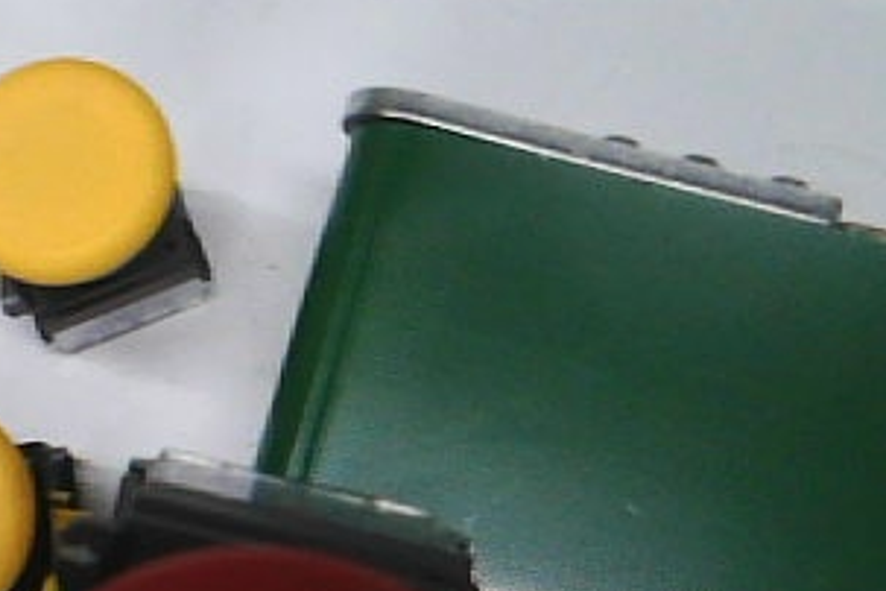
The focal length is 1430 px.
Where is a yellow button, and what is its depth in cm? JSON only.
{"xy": [62, 162], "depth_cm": 23.6}
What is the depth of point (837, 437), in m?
0.229
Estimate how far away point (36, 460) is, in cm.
26.6
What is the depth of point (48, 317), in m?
0.275
